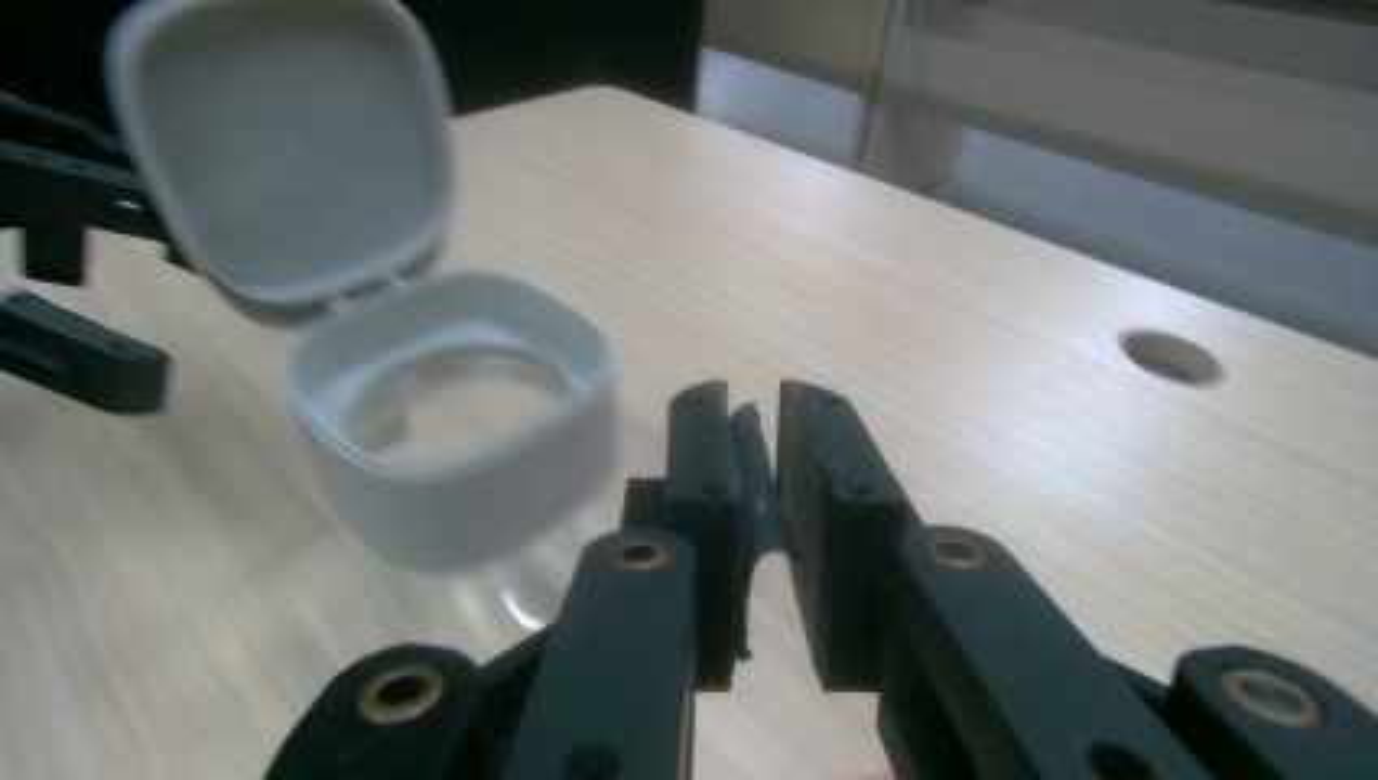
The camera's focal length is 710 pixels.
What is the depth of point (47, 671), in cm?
21.7
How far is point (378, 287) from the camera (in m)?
0.206
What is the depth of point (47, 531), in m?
0.257
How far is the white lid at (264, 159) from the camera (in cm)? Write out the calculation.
Actual span: about 7.6 cm
Opposite edges: (134, 159), (446, 159)
Span in pixels = 446 - 134 = 312 px
Depth = focal length * actual span / span in pixels = 710 * 7.6 / 312 = 17.3 cm
